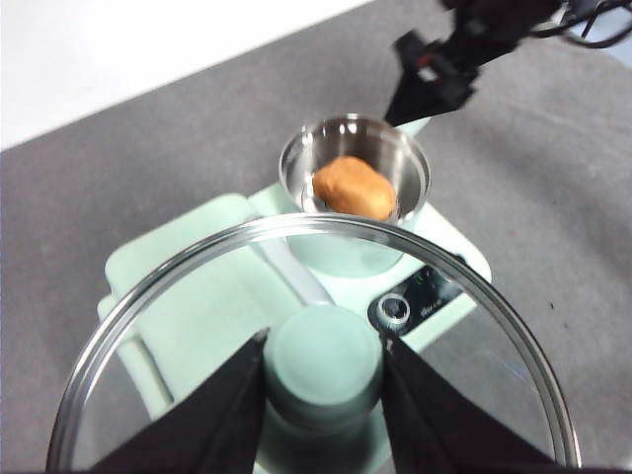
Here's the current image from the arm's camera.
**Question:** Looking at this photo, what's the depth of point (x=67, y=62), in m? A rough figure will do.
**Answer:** 0.61 m

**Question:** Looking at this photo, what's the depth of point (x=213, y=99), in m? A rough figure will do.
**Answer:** 0.72 m

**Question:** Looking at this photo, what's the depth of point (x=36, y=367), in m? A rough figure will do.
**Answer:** 0.47 m

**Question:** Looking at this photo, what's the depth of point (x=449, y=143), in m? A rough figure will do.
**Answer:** 0.69 m

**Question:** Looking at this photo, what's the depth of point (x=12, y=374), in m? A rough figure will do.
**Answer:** 0.46 m

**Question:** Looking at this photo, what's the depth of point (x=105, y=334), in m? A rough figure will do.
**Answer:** 0.15 m

